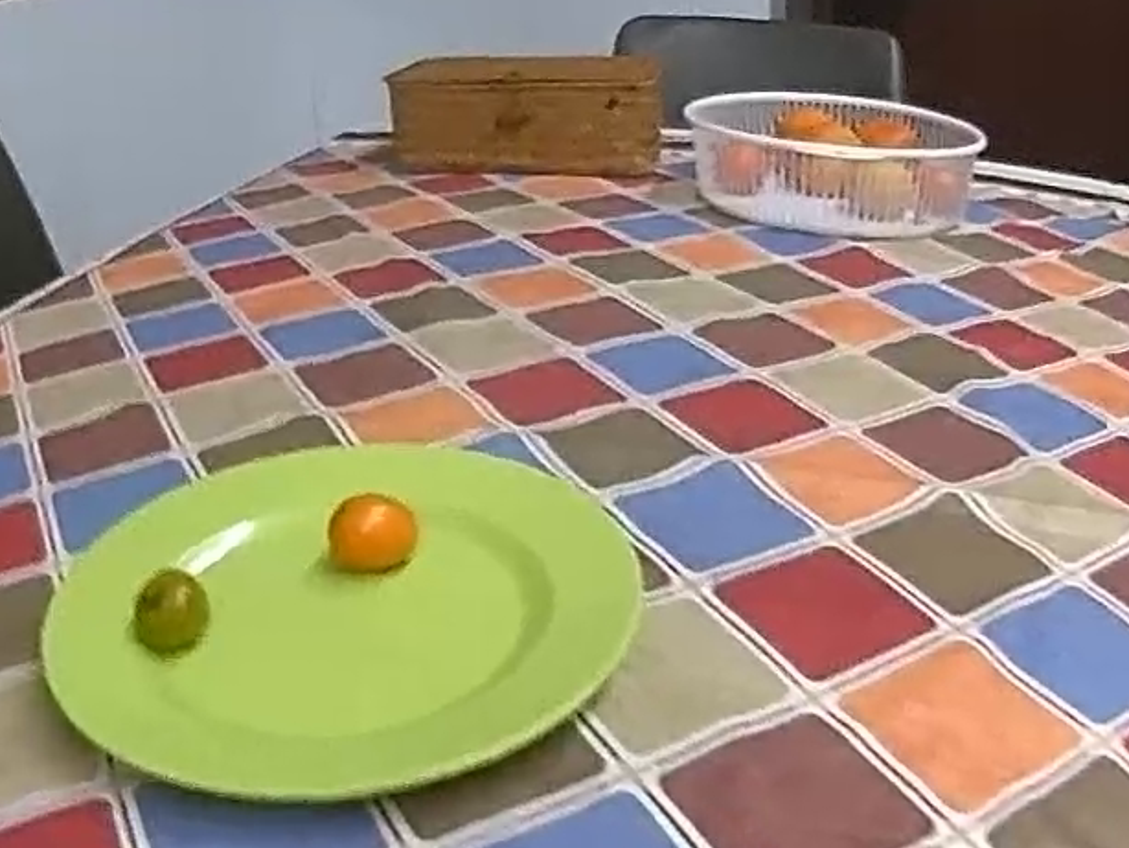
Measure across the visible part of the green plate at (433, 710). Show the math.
Actual size ≈ 21.9 cm
Edge pixels: (43, 681), (641, 566)
Size in pixels = √((641 - 43)² + (681 - 566)²) = 609 px
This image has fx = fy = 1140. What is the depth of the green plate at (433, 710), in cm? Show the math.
Distance from the camera = focal length × actual size / size in pixels = 1140 × 21.9 / 609 = 41.0 cm
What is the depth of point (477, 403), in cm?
59.0
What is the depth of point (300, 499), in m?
0.485
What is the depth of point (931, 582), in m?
0.431
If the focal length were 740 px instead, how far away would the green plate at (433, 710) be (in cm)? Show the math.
Distance from the camera = focal length × actual size / size in pixels = 740 × 21.9 / 609 = 26.6 cm
